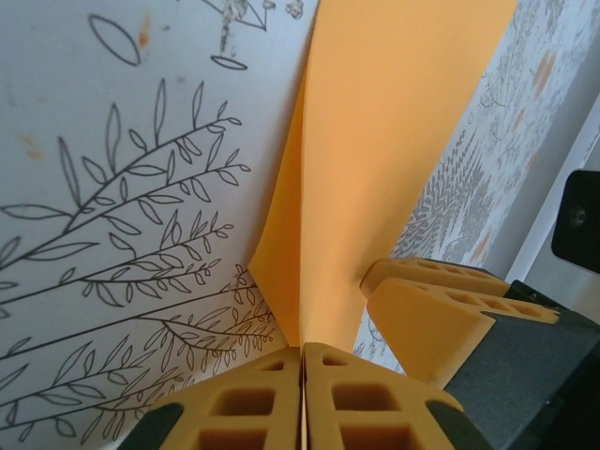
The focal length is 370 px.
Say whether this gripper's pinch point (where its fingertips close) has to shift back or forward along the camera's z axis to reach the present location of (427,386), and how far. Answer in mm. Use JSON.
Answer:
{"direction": "back", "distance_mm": 25}

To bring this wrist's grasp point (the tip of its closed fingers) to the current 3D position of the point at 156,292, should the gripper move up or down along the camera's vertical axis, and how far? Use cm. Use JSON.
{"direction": "up", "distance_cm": 2.2}

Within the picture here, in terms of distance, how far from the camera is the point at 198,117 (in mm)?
61

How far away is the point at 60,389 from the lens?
62mm

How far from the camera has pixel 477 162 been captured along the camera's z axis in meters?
0.24

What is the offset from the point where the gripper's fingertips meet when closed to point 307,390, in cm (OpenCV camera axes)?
(0.0, -0.4, -2.5)

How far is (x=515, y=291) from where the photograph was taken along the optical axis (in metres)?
0.16

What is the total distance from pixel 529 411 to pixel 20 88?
0.15 meters

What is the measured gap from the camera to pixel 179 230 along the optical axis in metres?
0.07

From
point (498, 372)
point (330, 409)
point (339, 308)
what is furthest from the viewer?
point (339, 308)

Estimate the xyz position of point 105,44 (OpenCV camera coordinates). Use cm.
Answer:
(-2.4, -2.3, 4.6)

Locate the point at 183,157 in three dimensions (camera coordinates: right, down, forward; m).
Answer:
(-0.019, -0.011, 0.062)

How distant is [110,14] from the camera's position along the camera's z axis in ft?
0.15

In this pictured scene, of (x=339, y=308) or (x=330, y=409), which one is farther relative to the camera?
(x=339, y=308)

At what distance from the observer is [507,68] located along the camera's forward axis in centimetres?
20.2

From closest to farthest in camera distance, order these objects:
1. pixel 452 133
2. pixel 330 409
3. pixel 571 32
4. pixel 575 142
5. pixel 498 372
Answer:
1. pixel 330 409
2. pixel 498 372
3. pixel 452 133
4. pixel 571 32
5. pixel 575 142

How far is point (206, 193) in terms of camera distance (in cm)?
6.9

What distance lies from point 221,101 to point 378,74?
0.05 metres

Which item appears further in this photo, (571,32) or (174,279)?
(571,32)

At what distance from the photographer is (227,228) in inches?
3.06

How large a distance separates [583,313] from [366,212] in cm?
65.8

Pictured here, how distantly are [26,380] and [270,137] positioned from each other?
0.06 metres

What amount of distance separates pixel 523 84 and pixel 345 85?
0.753ft

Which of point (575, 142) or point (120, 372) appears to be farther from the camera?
point (575, 142)

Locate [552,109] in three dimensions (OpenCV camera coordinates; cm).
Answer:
(31.5, -14.3, 44.9)

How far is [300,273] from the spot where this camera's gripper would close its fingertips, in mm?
24

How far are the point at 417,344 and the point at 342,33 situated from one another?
0.10m
